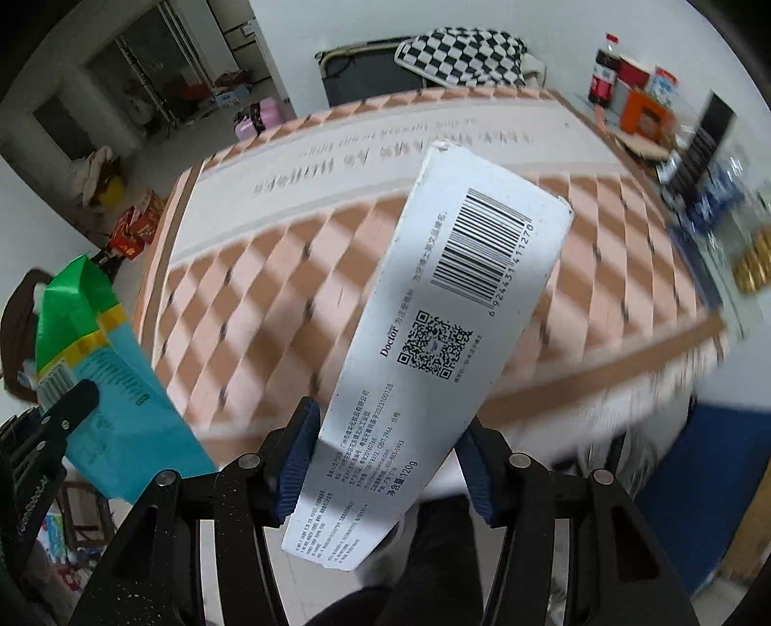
- Before I do anything, I need to know how wide the long white toothpaste box is. (Unit: mm) Roughly is fine. Use a full sentence.
- The long white toothpaste box is approximately 45mm in width.
